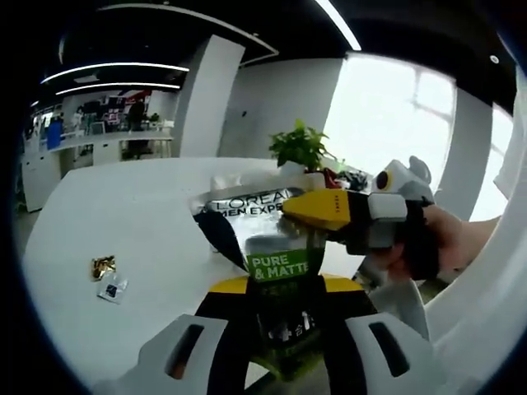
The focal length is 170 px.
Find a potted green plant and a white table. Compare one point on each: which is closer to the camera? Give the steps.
Potted green plant: pixel (300, 148), depth ~ 89.6 cm
White table: pixel (148, 222), depth ~ 36.1 cm
Depths: 36.1 < 89.6
Closer to the camera: white table
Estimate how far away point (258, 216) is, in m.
0.122
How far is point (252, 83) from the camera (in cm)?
279.0
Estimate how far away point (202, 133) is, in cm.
247.4
